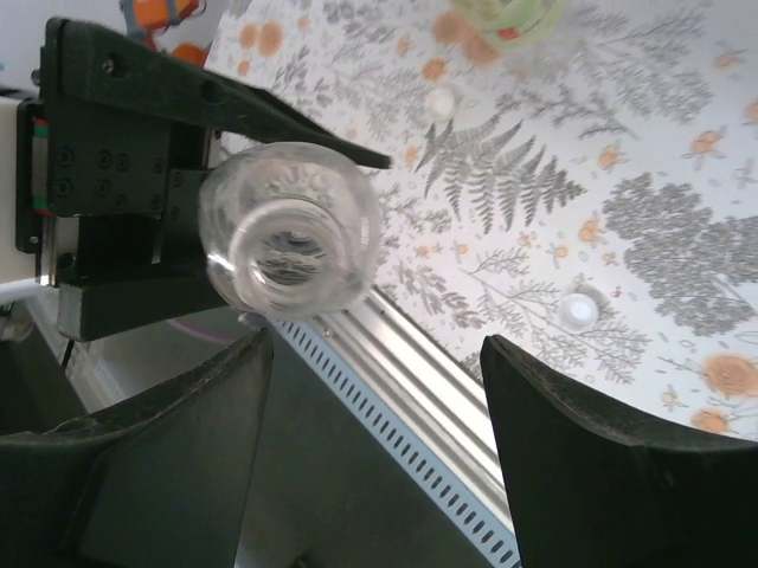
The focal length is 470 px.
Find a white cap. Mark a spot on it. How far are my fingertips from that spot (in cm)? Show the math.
Where the fingertips would meet: pixel (375, 342), depth ~ 14.9 cm
White cap: pixel (577, 308), depth ~ 38.2 cm
Forward = object depth - fingertip depth = 38.2 - 14.9 = 23.3 cm
Right of the fingertips ~ 16.3 cm
Down from the fingertips ~ 0.2 cm
Distance = sqrt(forward**2 + right**2 + down**2) = sqrt(23.3**2 + 16.3**2 + 0.2**2) = 28.4 cm
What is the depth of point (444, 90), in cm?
43.8
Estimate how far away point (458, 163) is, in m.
0.43
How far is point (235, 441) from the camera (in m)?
0.11
